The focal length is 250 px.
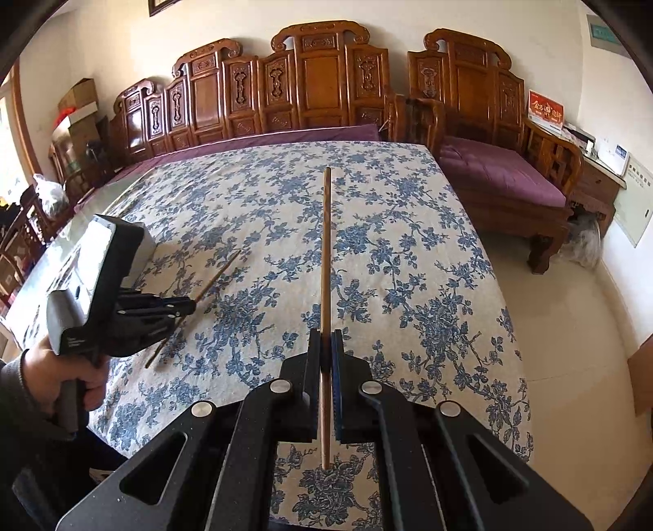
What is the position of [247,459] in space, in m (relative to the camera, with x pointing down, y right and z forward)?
(0.046, -0.019, 0.049)

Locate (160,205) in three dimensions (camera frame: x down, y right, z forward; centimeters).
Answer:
(-17.3, -40.8, 50.8)

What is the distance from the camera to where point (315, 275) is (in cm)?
31.4

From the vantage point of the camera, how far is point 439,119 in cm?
61.7

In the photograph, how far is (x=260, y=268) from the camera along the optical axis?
330 mm

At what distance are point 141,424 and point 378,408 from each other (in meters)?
0.274

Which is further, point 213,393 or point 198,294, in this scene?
point 198,294

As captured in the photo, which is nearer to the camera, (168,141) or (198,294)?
(198,294)

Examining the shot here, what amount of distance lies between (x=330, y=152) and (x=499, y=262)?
95.2 cm

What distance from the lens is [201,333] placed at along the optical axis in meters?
0.265

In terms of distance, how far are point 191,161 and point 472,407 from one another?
0.935 m

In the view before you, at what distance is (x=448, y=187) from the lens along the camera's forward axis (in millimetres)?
452

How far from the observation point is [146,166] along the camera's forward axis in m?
1.211

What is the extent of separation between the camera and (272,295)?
0.297 metres

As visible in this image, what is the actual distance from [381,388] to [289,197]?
0.420 m

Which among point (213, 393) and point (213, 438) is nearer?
point (213, 438)

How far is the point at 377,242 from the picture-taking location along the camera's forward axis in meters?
0.347
